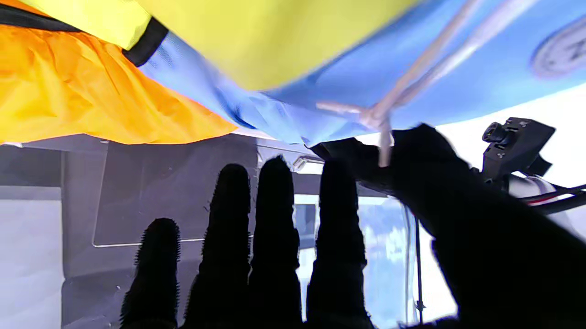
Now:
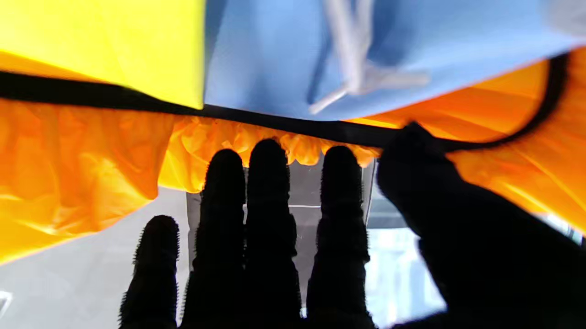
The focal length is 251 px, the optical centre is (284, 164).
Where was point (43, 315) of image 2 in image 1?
out of view
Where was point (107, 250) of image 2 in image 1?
out of view
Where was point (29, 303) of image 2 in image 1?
out of view
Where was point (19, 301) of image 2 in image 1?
out of view
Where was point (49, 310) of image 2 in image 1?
out of view
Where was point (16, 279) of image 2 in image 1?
out of view
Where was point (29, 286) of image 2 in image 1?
out of view
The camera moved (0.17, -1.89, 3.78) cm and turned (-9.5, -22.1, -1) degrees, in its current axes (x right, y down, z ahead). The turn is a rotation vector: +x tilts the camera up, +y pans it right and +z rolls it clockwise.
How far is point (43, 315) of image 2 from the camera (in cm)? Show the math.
Match in image 1: out of view, so can't triangulate
Estimated depth ~ 43.9 cm
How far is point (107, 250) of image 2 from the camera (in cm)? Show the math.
Match in image 1: out of view, so can't triangulate
Estimated depth ~ 46.6 cm
